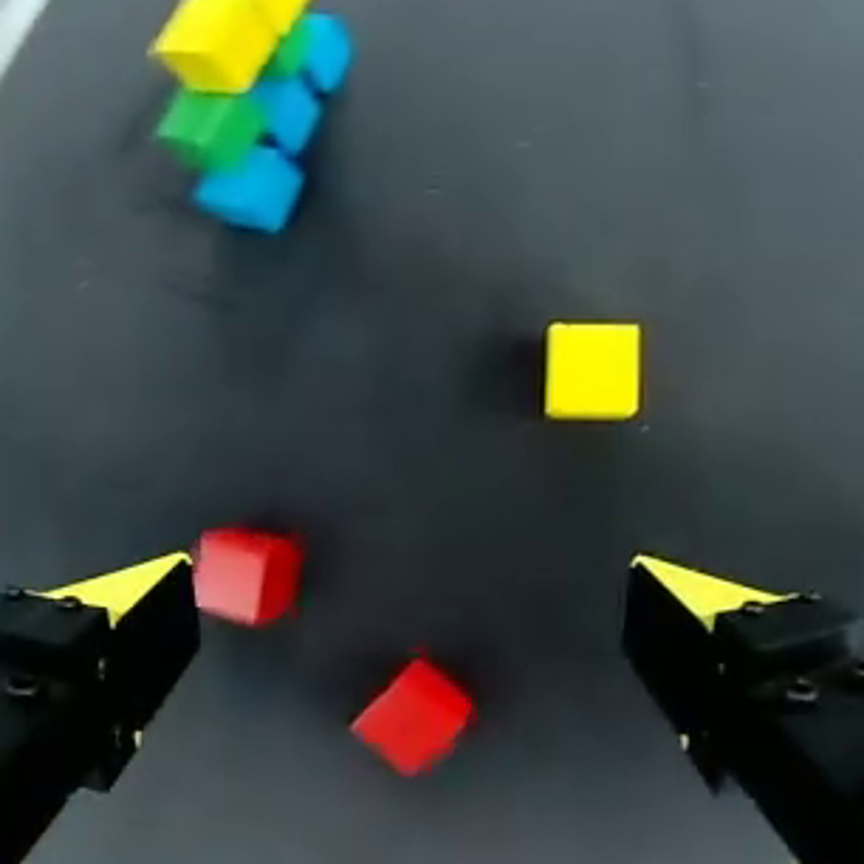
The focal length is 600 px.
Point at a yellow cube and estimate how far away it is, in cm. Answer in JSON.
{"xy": [591, 357], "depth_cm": 19.3}
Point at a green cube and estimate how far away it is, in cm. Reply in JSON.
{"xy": [207, 125], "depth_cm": 21.9}
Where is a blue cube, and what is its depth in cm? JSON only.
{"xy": [252, 196], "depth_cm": 24.3}
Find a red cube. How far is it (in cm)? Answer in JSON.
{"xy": [416, 724], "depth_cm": 18.1}
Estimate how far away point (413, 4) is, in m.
0.278
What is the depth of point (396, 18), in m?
0.279
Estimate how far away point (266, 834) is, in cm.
20.9
